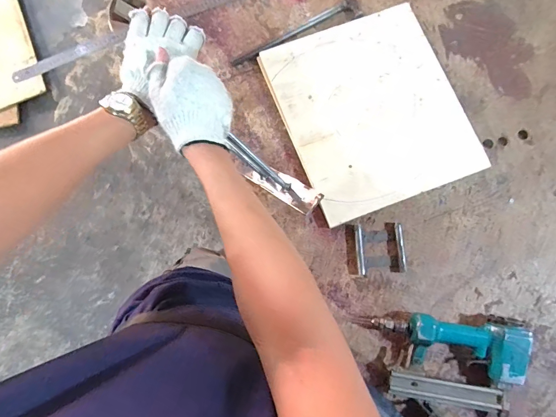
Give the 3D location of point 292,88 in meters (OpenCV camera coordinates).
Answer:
(0.029, -0.238, 0.700)

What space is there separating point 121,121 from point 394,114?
0.505 metres

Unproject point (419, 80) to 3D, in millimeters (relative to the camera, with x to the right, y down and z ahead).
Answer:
(281, -254, 698)

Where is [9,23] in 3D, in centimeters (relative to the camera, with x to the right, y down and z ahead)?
(-108.8, -74.8, 144.9)

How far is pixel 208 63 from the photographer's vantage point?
728mm

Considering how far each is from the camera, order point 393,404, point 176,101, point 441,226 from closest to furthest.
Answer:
point 176,101, point 393,404, point 441,226

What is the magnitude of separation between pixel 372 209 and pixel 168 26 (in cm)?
44.5

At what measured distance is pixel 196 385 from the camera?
0.296m

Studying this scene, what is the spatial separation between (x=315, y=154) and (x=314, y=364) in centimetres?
45.7

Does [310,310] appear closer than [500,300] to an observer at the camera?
Yes

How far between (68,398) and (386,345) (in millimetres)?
522

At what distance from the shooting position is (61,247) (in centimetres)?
137.4

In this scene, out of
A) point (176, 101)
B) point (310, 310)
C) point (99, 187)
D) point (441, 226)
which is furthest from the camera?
point (99, 187)

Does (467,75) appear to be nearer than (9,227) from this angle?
No

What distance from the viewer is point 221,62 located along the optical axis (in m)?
0.730

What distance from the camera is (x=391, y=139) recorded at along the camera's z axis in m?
0.687

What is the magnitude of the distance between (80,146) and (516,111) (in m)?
0.780

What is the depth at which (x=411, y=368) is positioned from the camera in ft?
1.928

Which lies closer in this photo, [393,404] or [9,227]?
[9,227]

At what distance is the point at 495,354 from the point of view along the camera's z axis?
1.872 ft

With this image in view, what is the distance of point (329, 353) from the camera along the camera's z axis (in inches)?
11.60

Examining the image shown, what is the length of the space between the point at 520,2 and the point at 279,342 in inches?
34.49

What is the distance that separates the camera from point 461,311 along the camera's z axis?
24.80 inches
